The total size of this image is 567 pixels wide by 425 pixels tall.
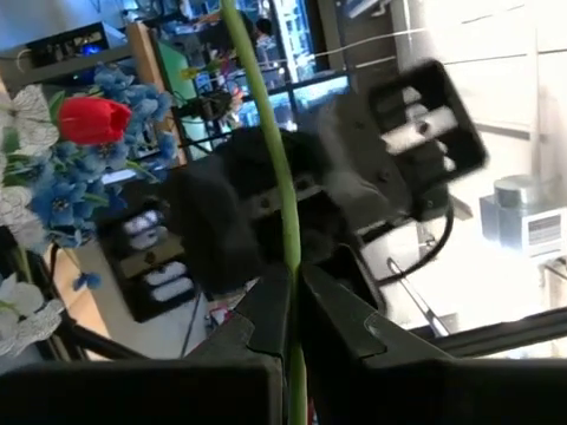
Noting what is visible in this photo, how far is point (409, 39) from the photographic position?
434.0 cm

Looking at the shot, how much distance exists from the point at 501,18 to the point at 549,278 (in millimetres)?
2056

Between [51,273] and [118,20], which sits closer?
[51,273]

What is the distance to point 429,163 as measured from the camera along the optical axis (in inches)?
7.61

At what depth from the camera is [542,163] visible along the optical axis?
3.001 m

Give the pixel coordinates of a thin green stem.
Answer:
(278,148)

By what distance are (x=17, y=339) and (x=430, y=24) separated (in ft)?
14.893

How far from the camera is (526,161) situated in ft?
10.332

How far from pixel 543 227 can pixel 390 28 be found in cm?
273.4

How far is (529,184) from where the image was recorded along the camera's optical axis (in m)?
2.883

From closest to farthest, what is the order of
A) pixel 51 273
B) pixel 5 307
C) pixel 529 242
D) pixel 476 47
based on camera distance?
1. pixel 5 307
2. pixel 51 273
3. pixel 529 242
4. pixel 476 47

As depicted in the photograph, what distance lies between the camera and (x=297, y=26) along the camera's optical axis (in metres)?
4.193

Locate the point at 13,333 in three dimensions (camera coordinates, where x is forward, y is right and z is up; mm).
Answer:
(178, -133, -60)

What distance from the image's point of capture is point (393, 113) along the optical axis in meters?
0.191

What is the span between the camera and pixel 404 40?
4350 mm

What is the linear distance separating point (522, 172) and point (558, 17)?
3.705ft

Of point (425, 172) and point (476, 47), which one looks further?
point (476, 47)

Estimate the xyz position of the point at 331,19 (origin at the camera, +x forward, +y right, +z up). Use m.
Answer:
(4.231, 0.517, 2.114)
